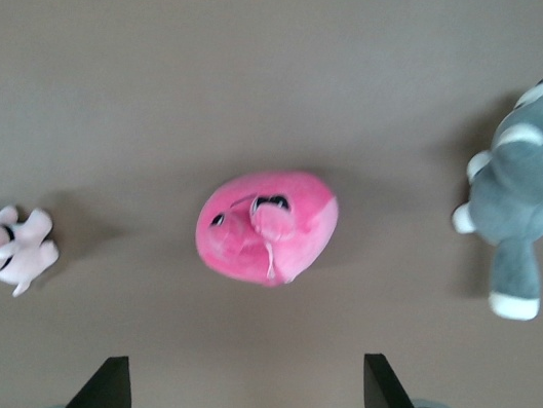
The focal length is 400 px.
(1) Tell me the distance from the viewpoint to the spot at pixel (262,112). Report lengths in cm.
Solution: The spot at pixel (262,112) sits 57.2 centimeters from the camera.
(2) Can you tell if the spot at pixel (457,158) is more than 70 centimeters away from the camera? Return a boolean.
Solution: false
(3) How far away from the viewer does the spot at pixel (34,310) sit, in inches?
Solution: Seen from the camera, the spot at pixel (34,310) lies at a depth of 27.5 inches.
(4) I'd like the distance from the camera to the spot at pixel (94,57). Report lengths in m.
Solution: The depth of the spot at pixel (94,57) is 0.588 meters.
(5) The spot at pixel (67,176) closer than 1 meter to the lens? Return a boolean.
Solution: true
